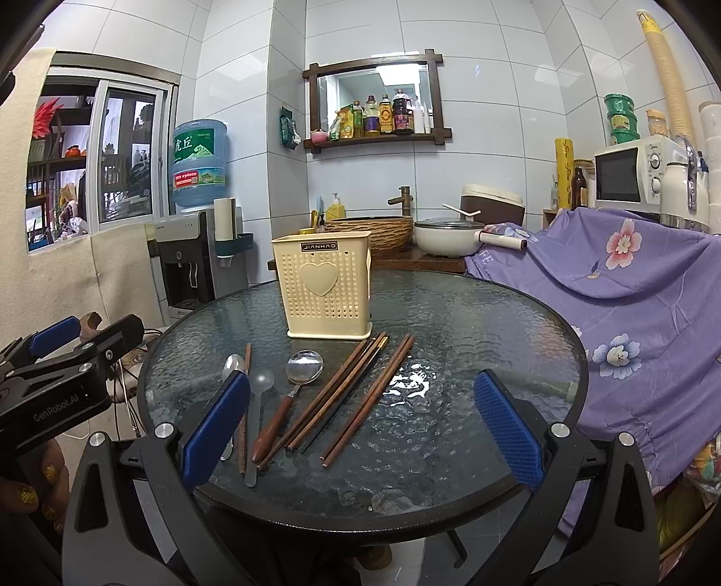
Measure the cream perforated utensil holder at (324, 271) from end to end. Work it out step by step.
Actual size: about 13.4 cm
Edges: (280, 287), (369, 285)
Size in the image = sqrt((369 - 280)^2 + (287 - 285)^2) = 89 px
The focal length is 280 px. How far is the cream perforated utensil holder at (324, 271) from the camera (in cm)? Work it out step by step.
Distance = focal length * actual size / size in the image = 280 * 13.4 / 89 = 42.2 cm
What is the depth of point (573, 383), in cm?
25.1
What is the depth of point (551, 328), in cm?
39.5
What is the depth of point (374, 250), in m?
1.06
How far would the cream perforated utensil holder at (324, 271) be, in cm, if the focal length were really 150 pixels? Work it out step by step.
Distance = focal length * actual size / size in the image = 150 * 13.4 / 89 = 22.6 cm
